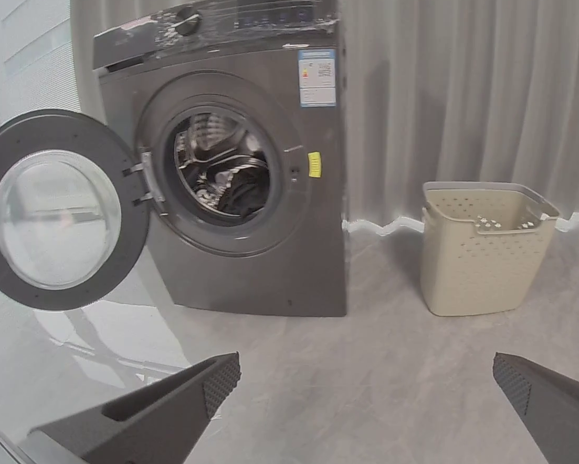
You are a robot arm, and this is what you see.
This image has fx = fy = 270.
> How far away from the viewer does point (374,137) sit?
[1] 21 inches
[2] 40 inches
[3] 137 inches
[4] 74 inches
[2]
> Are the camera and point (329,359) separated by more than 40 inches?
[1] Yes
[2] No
[2]
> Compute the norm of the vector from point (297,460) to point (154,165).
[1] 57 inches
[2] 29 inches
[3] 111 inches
[2]
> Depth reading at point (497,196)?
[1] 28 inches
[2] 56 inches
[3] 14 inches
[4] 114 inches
[1]
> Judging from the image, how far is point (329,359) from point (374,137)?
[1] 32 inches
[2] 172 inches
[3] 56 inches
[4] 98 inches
[1]
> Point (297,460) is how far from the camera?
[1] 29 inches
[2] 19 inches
[2]
